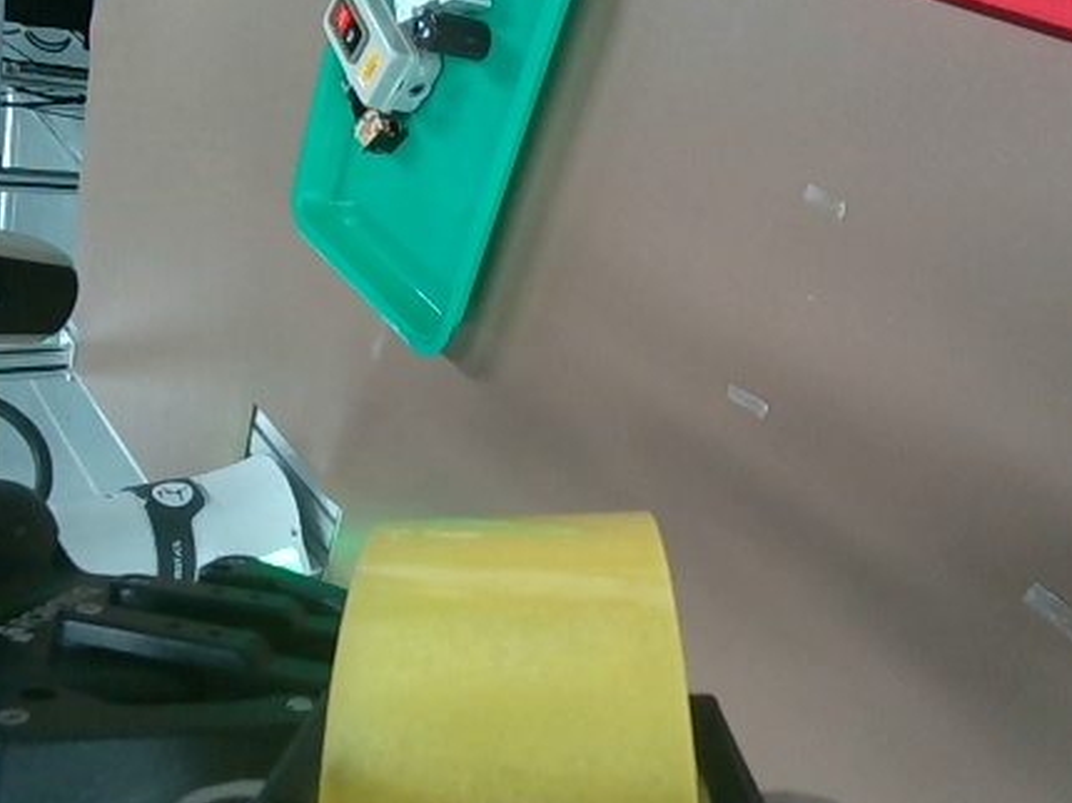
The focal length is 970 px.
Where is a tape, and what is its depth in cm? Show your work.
Location: (507, 799)
Opposite edges: (325, 750), (691, 750)
Span in the image = 691 − 325 = 366 px
Actual span ≈ 4.9 cm
Depth = focal length × actual span ÷ span in the image = 970 × 4.9 ÷ 366 = 13.0 cm
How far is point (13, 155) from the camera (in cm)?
191.6
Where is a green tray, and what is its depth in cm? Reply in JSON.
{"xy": [402, 223], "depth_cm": 81.6}
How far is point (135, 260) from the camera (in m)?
1.258
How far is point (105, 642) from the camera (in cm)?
20.1
